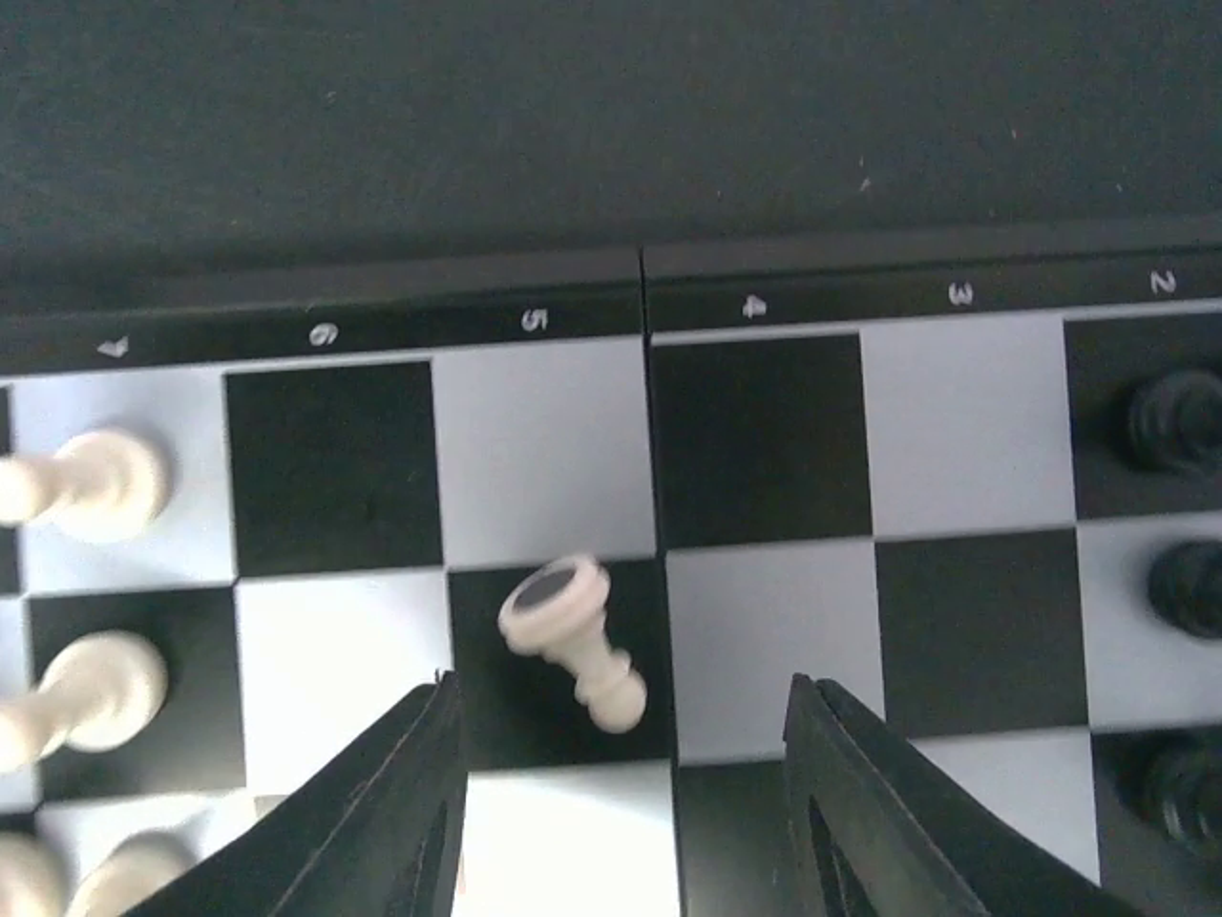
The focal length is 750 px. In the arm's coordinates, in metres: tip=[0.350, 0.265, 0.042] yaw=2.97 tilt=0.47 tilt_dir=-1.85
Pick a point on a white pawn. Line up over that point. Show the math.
White pawn: pixel (554, 619)
Where the gripper would land: (620, 696)
Offset right in the picture ≈ -0.008 m
Offset up in the picture ≈ 0.012 m
Picture right, in the arm's axes = (cos(yaw), sin(yaw)) = (cos(2.97), sin(2.97)) = (-0.985, 0.171)
Picture up, in the arm's axes = (-sin(yaw), cos(yaw)) = (-0.171, -0.985)
Move = offset right * picture right + offset up * picture up = -0.008 * (-0.985, 0.171) + 0.012 * (-0.171, -0.985) = (0.006, -0.013) m
New position = tip + move = (0.350, 0.265) + (0.006, -0.013) = (0.356, 0.252) m
Length of the move = sqrt(0.006^2 + (-0.013)^2) = 0.014 m
Lined up before moving (within 0.02 m)? 0.014 < 0.02, so yes
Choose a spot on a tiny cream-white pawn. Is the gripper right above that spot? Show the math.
Tiny cream-white pawn: pixel (104, 486)
Where the gripper would land: (620, 696)
Offset right in the picture ≈ -0.070 m
Offset up in the picture ≈ 0.030 m
Picture right, in the arm's axes = (cos(yaw), sin(yaw)) = (cos(2.97), sin(2.97)) = (-0.985, 0.171)
Picture up, in the arm's axes = (-sin(yaw), cos(yaw)) = (-0.171, -0.985)
Move = offset right * picture right + offset up * picture up = -0.070 * (-0.985, 0.171) + 0.030 * (-0.171, -0.985) = (0.064, -0.042) m
New position = tip + move = (0.350, 0.265) + (0.064, -0.042) = (0.414, 0.223) m
Length of the move = sqrt(0.064^2 + (-0.042)^2) = 0.077 m
Lined up (within 0.02 m)? 0.077 >= 0.02, so no
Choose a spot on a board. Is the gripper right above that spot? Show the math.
Board: pixel (854, 478)
Where the gripper would land: (620, 696)
Offset right in the picture ≈ 0.036 m
Offset up in the picture ≈ 0.030 m
Picture right, in the arm's axes = (cos(yaw), sin(yaw)) = (cos(2.97), sin(2.97)) = (-0.985, 0.171)
Picture up, in the arm's axes = (-sin(yaw), cos(yaw)) = (-0.171, -0.985)
Move = offset right * picture right + offset up * picture up = 0.036 * (-0.985, 0.171) + 0.030 * (-0.171, -0.985) = (-0.041, -0.023) m
New position = tip + move = (0.350, 0.265) + (-0.041, -0.023) = (0.309, 0.242) m
Length of the move = sqrt((-0.041)^2 + (-0.023)^2) = 0.047 m
Lined up (within 0.02 m)? 0.047 >= 0.02, so no
